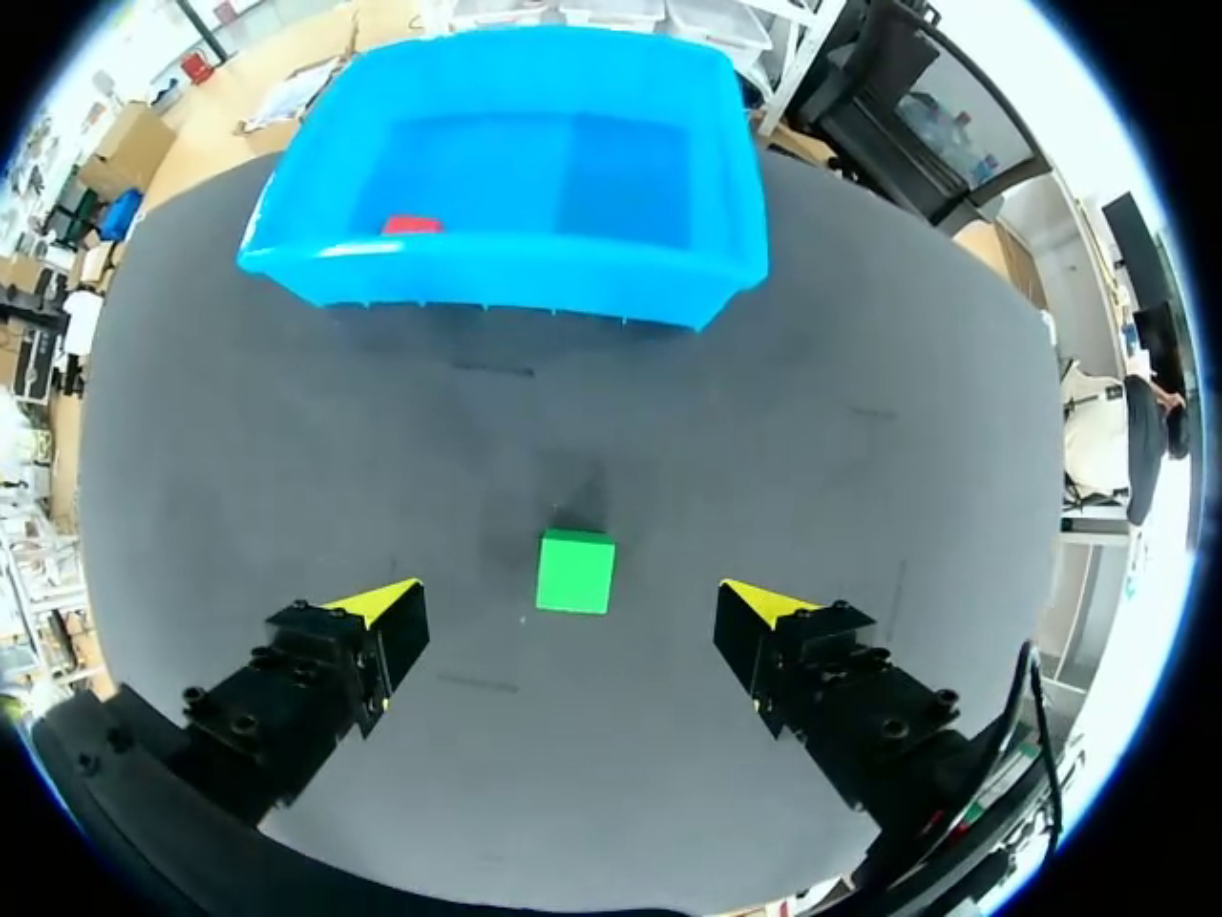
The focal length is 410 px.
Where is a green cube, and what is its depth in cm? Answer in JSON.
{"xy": [575, 572], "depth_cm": 15.2}
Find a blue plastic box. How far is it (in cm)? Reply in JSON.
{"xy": [501, 283], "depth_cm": 15.6}
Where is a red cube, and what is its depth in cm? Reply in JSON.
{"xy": [411, 224], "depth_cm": 15.9}
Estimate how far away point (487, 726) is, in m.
0.171
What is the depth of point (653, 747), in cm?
17.3
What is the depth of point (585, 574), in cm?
15.2
